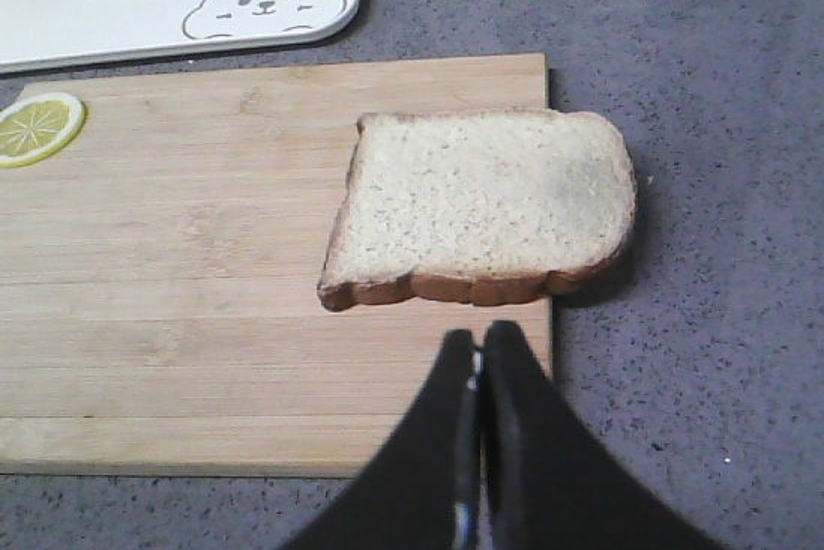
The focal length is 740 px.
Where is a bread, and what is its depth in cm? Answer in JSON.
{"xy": [485, 208], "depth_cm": 33.7}
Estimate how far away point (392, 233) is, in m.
0.334
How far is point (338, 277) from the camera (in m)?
0.321
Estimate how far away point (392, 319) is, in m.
0.324
